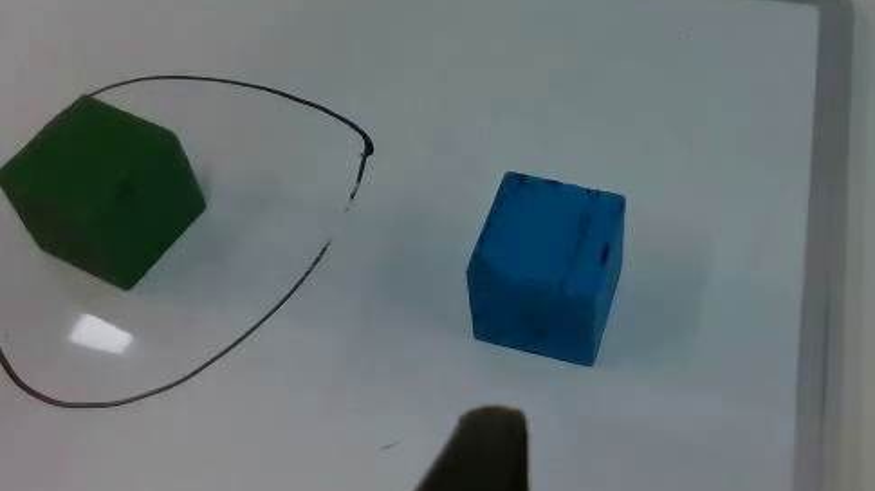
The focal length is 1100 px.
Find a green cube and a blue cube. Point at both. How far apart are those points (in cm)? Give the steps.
Green cube: pixel (107, 188), depth ≈ 41.8 cm
Blue cube: pixel (545, 269), depth ≈ 39.2 cm
Difference in the image plane ≈ 16.8 cm
Depth difference = 41.8 - 39.2 = 2.6 cm
Straight-line distance = √(difference in the image plane² + depth difference²) = √(16.8² + 2.6²) = 17.0 cm
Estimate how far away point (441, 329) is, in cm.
43.5
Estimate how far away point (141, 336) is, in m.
0.435
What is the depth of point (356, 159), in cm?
49.2
